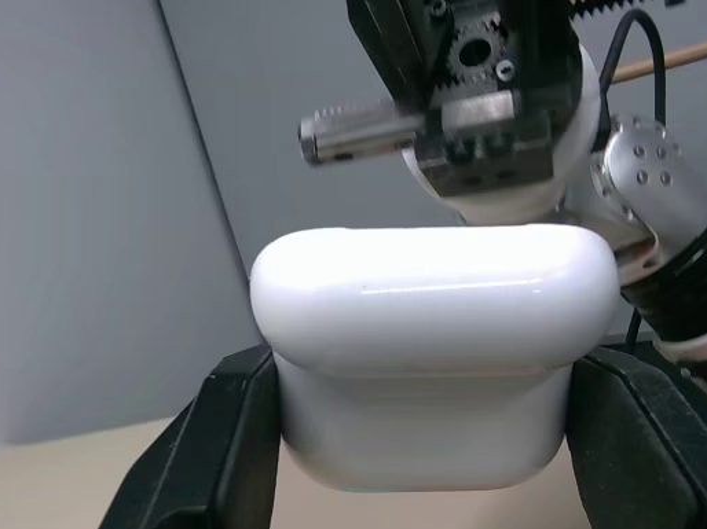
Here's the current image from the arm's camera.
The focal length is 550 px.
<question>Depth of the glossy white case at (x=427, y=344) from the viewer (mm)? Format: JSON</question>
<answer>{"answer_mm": 74}</answer>
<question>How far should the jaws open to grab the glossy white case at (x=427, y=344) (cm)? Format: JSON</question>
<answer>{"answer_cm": 4.6}</answer>
